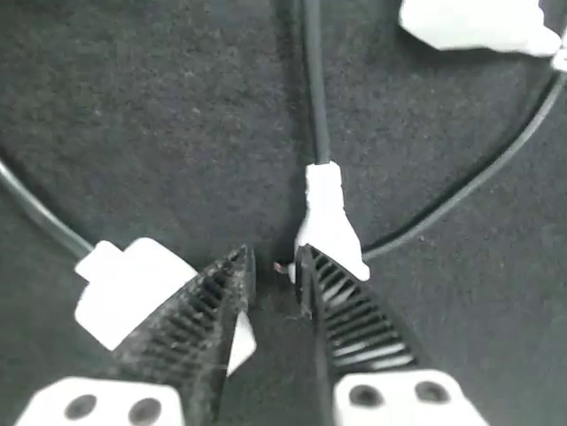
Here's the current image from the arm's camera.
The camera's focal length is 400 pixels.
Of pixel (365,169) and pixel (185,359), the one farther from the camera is pixel (365,169).
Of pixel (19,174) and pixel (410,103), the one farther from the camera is pixel (410,103).
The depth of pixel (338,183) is 140 mm.
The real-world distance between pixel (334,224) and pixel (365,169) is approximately 26 mm.
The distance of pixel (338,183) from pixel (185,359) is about 78 mm.
